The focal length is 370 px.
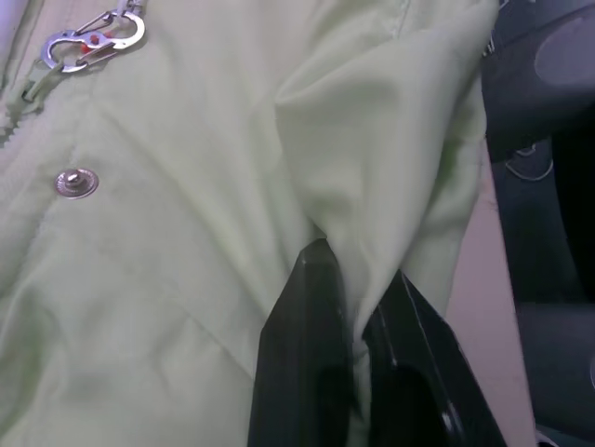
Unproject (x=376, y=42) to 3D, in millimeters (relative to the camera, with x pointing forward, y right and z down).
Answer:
(101, 22, -51)

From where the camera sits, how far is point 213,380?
0.078m

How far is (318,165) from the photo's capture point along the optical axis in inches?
3.60

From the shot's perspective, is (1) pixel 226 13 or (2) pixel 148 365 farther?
(1) pixel 226 13

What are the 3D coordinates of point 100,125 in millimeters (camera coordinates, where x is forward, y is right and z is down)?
(100, -54, -28)

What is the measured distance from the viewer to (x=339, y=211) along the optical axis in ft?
0.279

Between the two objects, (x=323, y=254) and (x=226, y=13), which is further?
(x=226, y=13)

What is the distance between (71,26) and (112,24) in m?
0.011

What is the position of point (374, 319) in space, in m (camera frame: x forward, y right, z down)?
(0.067, 0.014, 0.017)

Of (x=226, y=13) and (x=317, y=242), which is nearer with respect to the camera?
(x=317, y=242)

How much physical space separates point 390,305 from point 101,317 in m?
0.061

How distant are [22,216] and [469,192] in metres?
0.113

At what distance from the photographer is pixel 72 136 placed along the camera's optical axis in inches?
3.85

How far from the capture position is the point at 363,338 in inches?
2.66

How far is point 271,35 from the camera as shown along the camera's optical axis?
11.5cm

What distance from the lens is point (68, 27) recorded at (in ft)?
0.353

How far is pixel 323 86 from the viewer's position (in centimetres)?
8.9

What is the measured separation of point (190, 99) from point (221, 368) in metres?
0.074

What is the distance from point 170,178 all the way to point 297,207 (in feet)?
0.112

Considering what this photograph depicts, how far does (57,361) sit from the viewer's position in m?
0.076
